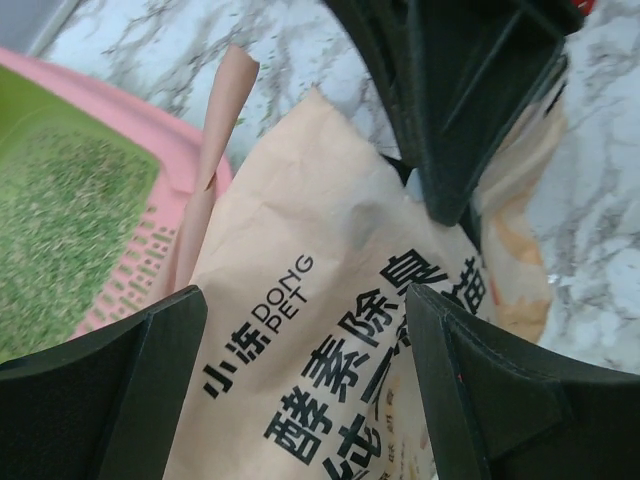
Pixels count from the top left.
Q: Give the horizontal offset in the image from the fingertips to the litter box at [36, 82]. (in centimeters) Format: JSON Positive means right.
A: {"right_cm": -20.1}
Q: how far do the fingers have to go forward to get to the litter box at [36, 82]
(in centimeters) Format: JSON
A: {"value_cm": 19.3}
